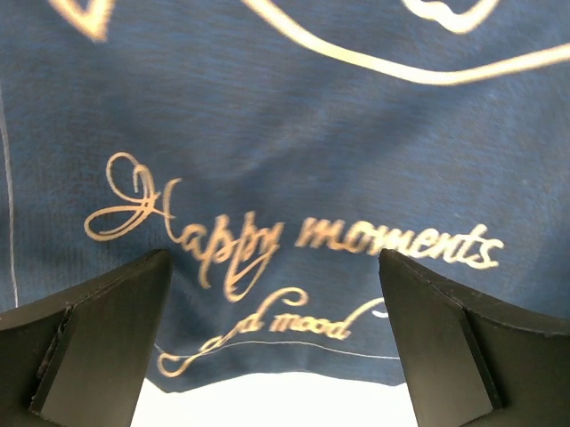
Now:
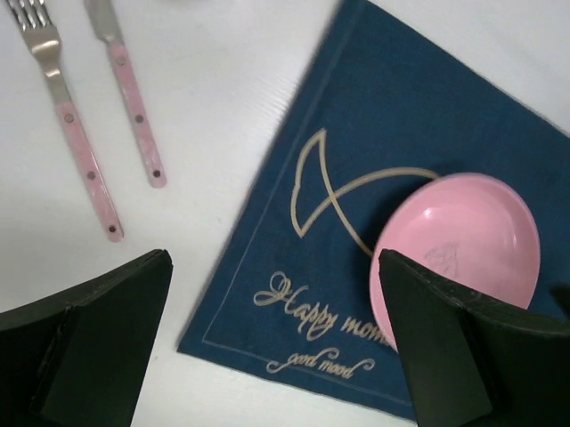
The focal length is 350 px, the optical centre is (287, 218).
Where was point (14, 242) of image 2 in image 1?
out of view
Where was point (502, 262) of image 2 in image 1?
out of view
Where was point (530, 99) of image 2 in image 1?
out of view
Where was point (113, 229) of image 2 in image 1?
out of view
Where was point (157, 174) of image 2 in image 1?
out of view
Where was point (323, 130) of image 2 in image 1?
out of view
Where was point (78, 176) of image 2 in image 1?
out of view
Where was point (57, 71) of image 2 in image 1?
out of view
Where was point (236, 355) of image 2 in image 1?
out of view
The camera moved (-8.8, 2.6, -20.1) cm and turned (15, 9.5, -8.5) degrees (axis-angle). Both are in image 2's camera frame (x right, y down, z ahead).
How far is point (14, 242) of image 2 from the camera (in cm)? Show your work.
In image 1: out of view, so can't triangulate
Depth ~ 27.8 cm
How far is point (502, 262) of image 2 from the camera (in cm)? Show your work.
In image 1: out of view, so can't triangulate
Depth ~ 38.3 cm
